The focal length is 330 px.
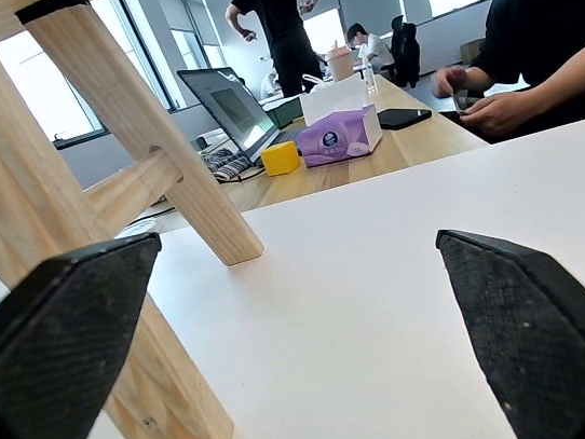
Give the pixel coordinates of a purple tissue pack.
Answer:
(336, 136)

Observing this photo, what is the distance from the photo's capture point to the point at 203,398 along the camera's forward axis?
0.458 feet

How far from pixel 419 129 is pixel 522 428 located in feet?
2.02

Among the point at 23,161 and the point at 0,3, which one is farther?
the point at 0,3

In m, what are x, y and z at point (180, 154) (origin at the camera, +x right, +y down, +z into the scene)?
(-0.083, -0.048, 0.245)

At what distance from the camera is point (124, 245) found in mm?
84

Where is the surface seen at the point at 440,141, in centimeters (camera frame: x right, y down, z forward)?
(23.3, -12.1, 51.7)

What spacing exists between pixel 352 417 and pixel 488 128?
0.78 meters

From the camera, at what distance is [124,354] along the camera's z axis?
8.2 centimetres

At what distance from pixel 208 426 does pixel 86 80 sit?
0.21 meters

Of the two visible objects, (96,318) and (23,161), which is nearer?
(96,318)

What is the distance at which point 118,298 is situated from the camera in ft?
0.26

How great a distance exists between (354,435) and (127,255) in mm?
112

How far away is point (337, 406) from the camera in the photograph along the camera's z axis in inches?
5.67

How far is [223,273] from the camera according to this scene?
0.30m

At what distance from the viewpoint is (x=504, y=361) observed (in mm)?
71

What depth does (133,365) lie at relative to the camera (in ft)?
0.41

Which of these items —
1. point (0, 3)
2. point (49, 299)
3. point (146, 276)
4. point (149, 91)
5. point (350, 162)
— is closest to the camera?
point (49, 299)
